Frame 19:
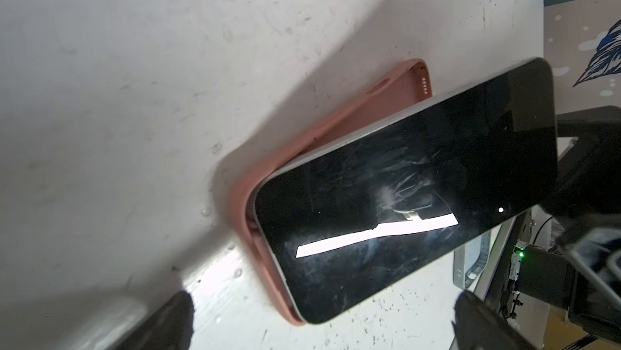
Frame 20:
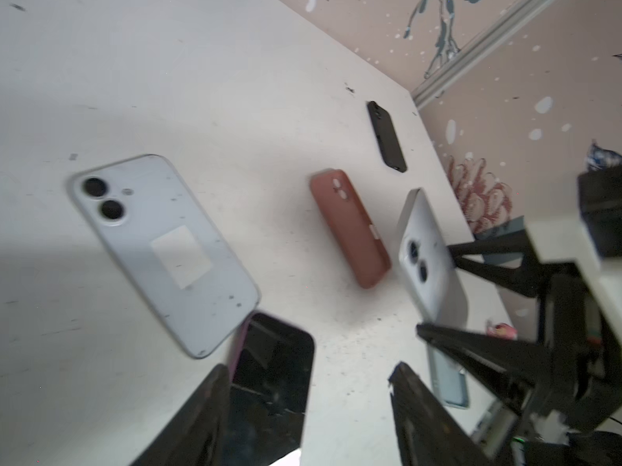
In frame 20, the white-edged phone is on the left.
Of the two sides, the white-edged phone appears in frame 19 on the right.
